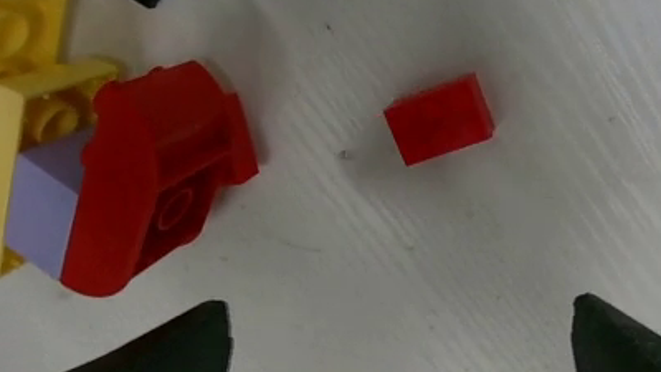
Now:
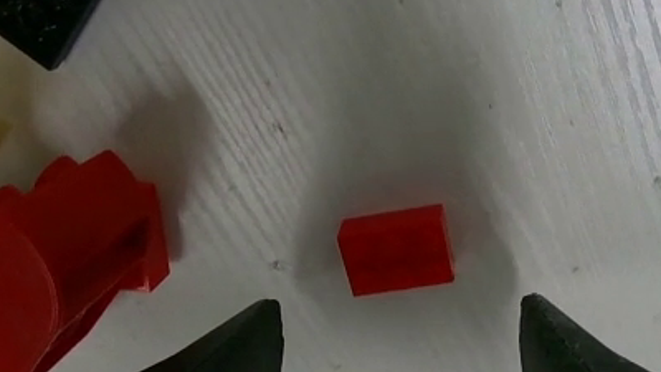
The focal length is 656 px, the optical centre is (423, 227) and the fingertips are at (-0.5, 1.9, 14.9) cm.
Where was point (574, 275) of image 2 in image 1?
[610, 123]
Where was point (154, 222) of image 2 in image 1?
[237, 123]
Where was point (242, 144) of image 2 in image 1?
[300, 48]
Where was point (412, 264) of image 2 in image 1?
[452, 127]
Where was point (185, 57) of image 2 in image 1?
out of view
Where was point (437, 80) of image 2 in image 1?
out of view
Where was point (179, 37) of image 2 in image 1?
out of view
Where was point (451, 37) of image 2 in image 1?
out of view
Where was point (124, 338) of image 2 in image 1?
[238, 243]
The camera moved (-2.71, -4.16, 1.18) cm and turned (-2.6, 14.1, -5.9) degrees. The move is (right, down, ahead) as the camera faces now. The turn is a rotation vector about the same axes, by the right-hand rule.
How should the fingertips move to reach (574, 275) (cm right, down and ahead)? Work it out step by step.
In image 1: (610, 123)
Lens distortion: small
Without the rotation = (610, 123) rotated by (2.6, -14.1, 5.9) degrees = (455, 108)
Parallax in y = 108 - 275 = -167 px
Pixels from centre = 108 - 227 = -119 px
Depth = (focal length · move down - pixels from centre · move ahead) / parallax = (656 · (-4.16) - (-119) · 1.18) / (-167) = (-2728.96 - (-140.42)) / (-167) = -2588.54 / (-167) = 15.5 cm
Right of the camera = (x - centre x) · depth / focal length = (574 - 423) · 15.5 / 656 = 3.6 cm
Down from the camera = (y - centre y) · depth / focal length = (275 - 227) · 15.5 / 656 = 1.1 cm
Offset = (right, down, depth) - fingertips = (3.6, 1.1, 15.5) - (-0.5, 1.9, 14.9) = (4.1, -0.8, 0.6) cm
Between the fingers? maybe
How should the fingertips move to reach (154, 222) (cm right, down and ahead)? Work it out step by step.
In image 1: (237, 123)
Lens distortion: small
Without the rotation = (237, 123) rotated by (2.6, -14.1, 5.9) degrees = (58, 49)
Parallax in y = 49 - 222 = -173 px
Pixels from centre = 49 - 227 = -178 px
Depth = (focal length · move down - pixels from centre · move ahead) / parallax = (656 · (-4.16) - (-178) · 1.18) / (-173) = (-2728.96 - (-210.04)) / (-173) = -2518.92 / (-173) = 14.6 cm
Right of the camera = (x - centre x) · depth / focal length = (154 - 423) · 14.6 / 656 = -6.0 cm
Down from the camera = (y - centre y) · depth / focal length = (222 - 227) · 14.6 / 656 = -0.1 cm
Offset = (right, down, depth) - fingertips = (-6.0, -0.1, 14.6) - (-0.5, 1.9, 14.9) = (-5.5, -2.0, -0.3) cm
Between the fingers? no
